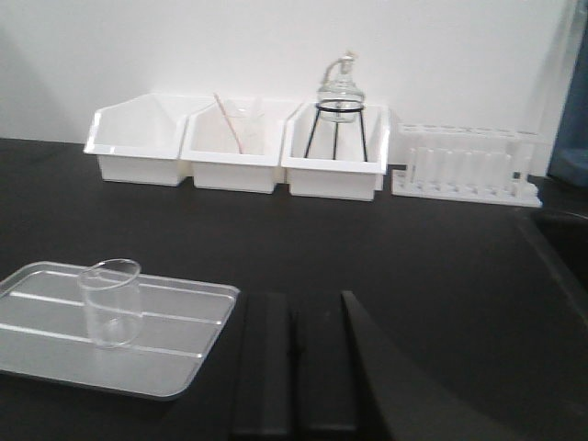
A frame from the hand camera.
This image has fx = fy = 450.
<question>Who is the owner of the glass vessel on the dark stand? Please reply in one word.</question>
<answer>Unknown</answer>
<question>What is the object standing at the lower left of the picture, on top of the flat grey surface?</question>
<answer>It is a clear, empty-looking cup.</answer>
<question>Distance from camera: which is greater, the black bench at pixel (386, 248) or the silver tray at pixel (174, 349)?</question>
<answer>black bench</answer>
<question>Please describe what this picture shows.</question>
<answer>The picture shows a dark work surface with a clear cup on a grey tray in the foreground, and a row of white bins, a glass vessel on a dark stand and a white rack along the back.</answer>
